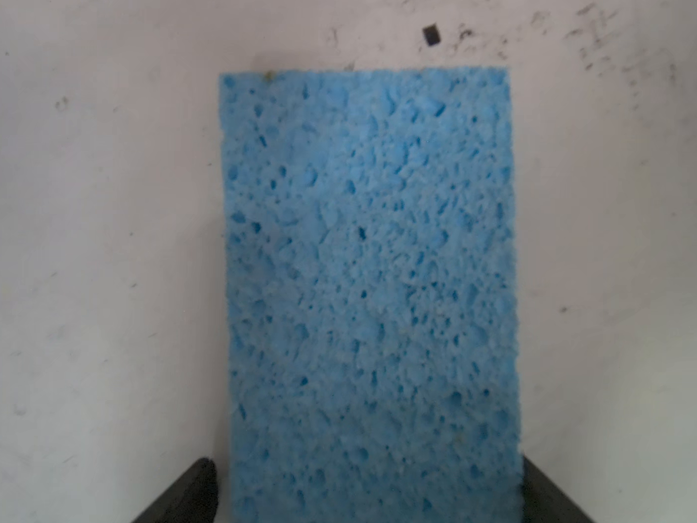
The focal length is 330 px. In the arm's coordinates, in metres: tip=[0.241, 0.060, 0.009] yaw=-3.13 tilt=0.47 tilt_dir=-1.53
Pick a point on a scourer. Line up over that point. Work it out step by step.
Scourer: pixel (370, 193)
Where the gripper would land: (361, 474)
Error right in the picture: about 0.003 m
Error up in the picture: about 0.071 m
Picture right, in the arm's axes = (cos(yaw), sin(yaw)) = (cos(-3.13), sin(-3.13)) = (-1.000, -0.012)
Picture up, in the arm's axes = (-sin(yaw), cos(yaw)) = (0.012, -1.000)
Move = error right * picture right + error up * picture up = 0.003 * (-1.000, -0.012) + 0.071 * (0.012, -1.000) = (-0.002, -0.071) m
Target = tip + move = (0.241, 0.060) + (-0.002, -0.071) = (0.239, -0.011) m
Distance to move = sqrt((-0.002)^2 + (-0.071)^2) = 0.071 m
Lined up before moving (within 0.02 m)? 0.071 >= 0.02, so no
